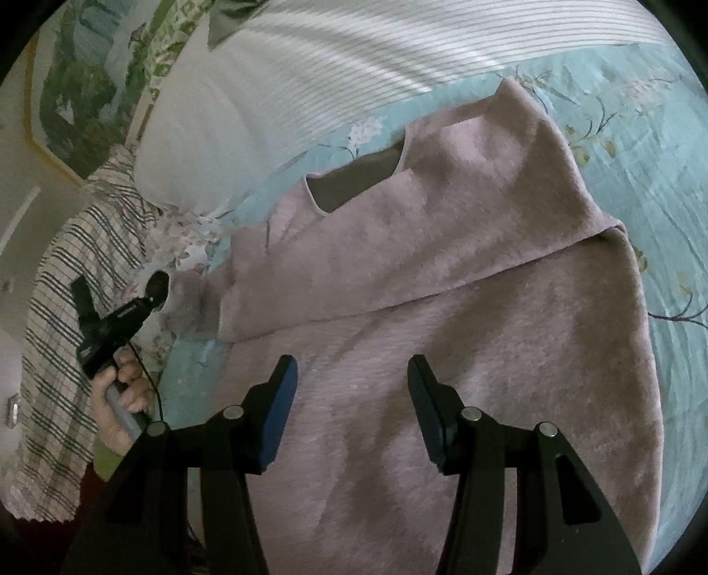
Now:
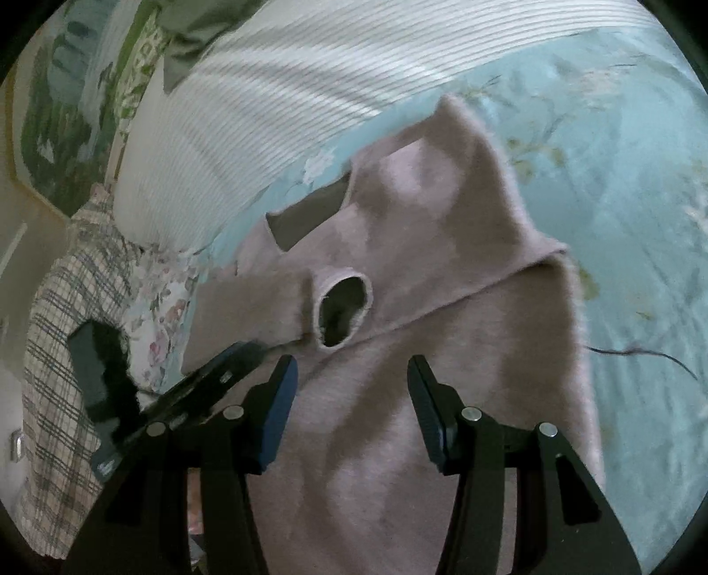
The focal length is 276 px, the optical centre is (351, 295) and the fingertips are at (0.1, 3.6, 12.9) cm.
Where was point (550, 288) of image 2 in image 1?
[608, 260]
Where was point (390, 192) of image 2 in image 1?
[452, 159]
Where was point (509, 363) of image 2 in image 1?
[581, 321]
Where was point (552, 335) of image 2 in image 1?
[618, 297]
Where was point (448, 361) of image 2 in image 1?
[521, 319]
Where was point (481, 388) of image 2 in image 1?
[554, 344]
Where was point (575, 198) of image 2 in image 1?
[626, 186]
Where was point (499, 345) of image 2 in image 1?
[572, 305]
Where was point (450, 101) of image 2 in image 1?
[512, 84]
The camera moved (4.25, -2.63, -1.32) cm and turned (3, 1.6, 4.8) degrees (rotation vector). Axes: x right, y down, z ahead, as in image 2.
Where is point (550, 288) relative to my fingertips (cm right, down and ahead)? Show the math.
Match in image 1: (608, 260)
Lens distortion: too large to triangulate
Depth by eye ≈ 14.6 cm
Right of the camera ≈ 13.0 cm
Down from the camera ≈ -0.4 cm
Offset = (right, down, depth) - fingertips = (13.0, -0.4, 14.6) - (0.1, 3.6, 12.9) = (12.9, -4.0, 1.7) cm
Between the fingers? no
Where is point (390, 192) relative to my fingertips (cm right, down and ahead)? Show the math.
Match in image 1: (452, 159)
Lens distortion: too large to triangulate
Depth by eye ≈ 23.9 cm
Right of the camera ≈ 3.5 cm
Down from the camera ≈ -9.4 cm
Offset = (right, down, depth) - fingertips = (3.5, -9.4, 23.9) - (0.1, 3.6, 12.9) = (3.4, -13.0, 11.0) cm
Between the fingers? no
